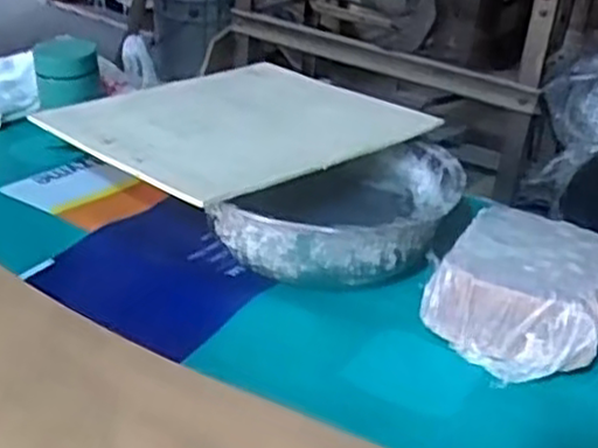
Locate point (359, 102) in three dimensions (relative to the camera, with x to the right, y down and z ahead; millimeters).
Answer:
(57, -115, 771)

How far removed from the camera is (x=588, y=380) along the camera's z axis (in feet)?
1.814

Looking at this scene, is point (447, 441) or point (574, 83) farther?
point (574, 83)

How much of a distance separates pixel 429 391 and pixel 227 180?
0.207m

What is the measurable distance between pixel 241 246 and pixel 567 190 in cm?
161.2

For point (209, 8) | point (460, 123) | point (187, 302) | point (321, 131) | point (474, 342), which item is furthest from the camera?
point (209, 8)

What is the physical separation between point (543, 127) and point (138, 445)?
6.139 feet

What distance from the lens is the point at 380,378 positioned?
538 mm

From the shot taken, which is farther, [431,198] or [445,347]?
[431,198]

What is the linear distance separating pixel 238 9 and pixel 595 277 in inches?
75.81

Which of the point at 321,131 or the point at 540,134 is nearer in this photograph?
the point at 321,131

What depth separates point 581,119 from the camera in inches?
80.57

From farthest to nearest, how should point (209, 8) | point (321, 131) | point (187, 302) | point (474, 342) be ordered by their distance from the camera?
point (209, 8), point (321, 131), point (187, 302), point (474, 342)

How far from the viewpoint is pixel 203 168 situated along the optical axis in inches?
24.10

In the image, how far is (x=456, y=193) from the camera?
61.8 centimetres

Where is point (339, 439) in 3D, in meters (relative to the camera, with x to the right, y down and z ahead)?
(0.023, 0.123, 0.462)

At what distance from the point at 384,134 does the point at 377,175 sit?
3.8 centimetres

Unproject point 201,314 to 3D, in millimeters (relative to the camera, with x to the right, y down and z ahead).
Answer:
(-74, 69, 619)

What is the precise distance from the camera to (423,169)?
70.8 cm

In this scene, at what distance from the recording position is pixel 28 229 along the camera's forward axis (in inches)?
26.74

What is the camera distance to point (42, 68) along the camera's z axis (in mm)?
817

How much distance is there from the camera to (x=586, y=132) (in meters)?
2.032

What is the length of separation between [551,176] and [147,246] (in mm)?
1632
